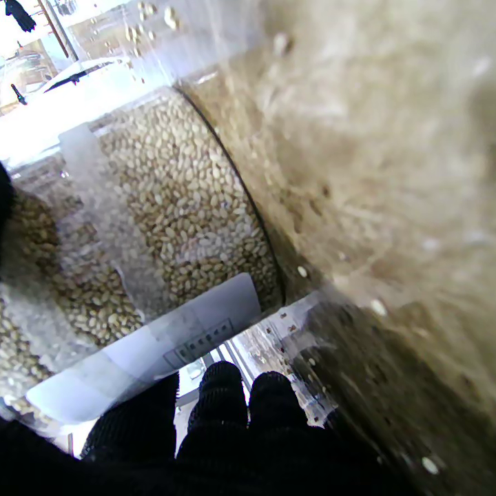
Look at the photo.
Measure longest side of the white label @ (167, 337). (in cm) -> Around 5.8 centimeters long.
